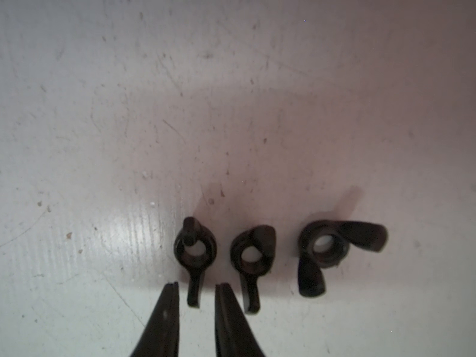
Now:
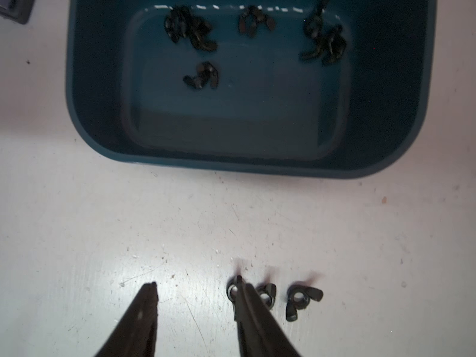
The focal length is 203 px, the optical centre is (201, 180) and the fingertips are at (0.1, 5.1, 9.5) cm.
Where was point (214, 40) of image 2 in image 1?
out of view
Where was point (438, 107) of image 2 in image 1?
out of view
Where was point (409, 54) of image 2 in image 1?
out of view
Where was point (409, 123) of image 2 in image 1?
out of view
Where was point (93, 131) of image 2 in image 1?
out of view
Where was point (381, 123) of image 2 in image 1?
out of view
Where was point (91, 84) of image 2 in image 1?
out of view
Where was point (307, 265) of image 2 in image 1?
[345, 176]
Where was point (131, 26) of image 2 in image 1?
out of view
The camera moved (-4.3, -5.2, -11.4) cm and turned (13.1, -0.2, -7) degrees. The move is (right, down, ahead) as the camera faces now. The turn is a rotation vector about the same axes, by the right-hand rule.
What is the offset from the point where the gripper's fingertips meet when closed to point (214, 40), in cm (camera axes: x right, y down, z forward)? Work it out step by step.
Same point in image 1: out of view, so can't triangulate
Depth by eye ≈ 20.5 cm
Right of the camera ≈ 1.3 cm
Down from the camera ≈ -13.3 cm
Offset = (right, down, depth) - fingertips = (1.3, -13.3, 20.5) - (0.1, 5.1, 9.5) = (1.2, -18.4, 11.0) cm
Between the fingers? no
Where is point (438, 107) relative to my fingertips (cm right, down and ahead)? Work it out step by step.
Same point in image 1: out of view, so can't triangulate
Depth by eye ≈ 19.0 cm
Right of the camera ≈ 22.4 cm
Down from the camera ≈ -6.4 cm
Offset = (right, down, depth) - fingertips = (22.4, -6.4, 19.0) - (0.1, 5.1, 9.5) = (22.3, -11.5, 9.5) cm
Between the fingers? no
